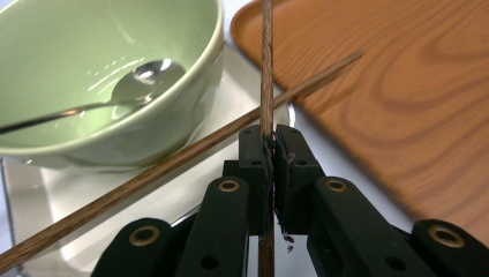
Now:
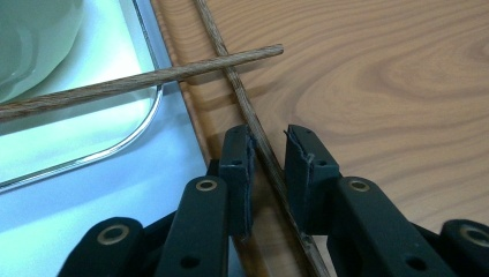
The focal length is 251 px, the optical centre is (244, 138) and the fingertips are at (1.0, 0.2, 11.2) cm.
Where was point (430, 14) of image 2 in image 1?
out of view
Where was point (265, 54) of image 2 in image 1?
[352, 60]
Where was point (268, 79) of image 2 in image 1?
[349, 81]
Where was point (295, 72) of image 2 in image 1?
[369, 69]
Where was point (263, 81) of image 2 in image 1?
[347, 84]
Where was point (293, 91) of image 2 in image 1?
[374, 83]
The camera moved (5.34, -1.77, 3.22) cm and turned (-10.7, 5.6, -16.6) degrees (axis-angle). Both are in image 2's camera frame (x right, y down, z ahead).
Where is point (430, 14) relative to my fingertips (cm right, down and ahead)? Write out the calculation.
Match in image 1: out of view, so can't triangulate
Depth ≈ 15.5 cm
Right of the camera ≈ 11.6 cm
Down from the camera ≈ -7.8 cm
From the fingertips = (right, down, depth) - fingertips = (11.6, -7.8, 15.5) - (1.0, 0.2, 11.2) = (10.6, -8.0, 4.3) cm
Between the fingers? no
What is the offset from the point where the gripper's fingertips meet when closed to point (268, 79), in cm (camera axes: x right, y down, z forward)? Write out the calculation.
Match in image 1: (349, 81)
Lens distortion: small
Corrected for the turn = (349, 81) rotated by (10.7, -5.6, 16.6) degrees = (344, 63)
Parallax in x = 344 - 268 = 76 px
Pixels from centre = 344 - 244 = 100 px
Depth = (focal length × move right - pixels from centre × move ahead) / parallax = (251 × 5.34 - 100 × 3.22) / 76 = (1340.34 - 322) / 76 = 1018.34 / 76 = 13.4 cm
Right of the camera = (x - centre x) × depth / focal length = (268 - 244) × 13.4 / 251 = 1.3 cm
Down from the camera = (y - centre y) × depth / focal length = (79 - 138) × 13.4 / 251 = -3.1 cm
From the fingertips = (right, down, depth) - fingertips = (1.3, -3.1, 13.4) - (1.0, 0.2, 11.2) = (0.3, -3.3, 2.2) cm
Between the fingers? no
